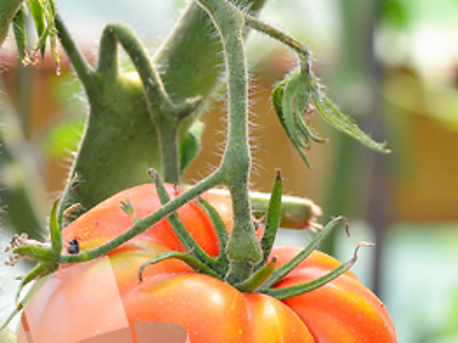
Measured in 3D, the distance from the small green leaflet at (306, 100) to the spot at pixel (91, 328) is 7.8 centimeters.
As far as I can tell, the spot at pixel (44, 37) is 33.4 centimeters from the camera.
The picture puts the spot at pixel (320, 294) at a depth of 33.5 centimeters.
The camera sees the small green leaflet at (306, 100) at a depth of 32.8 centimeters.
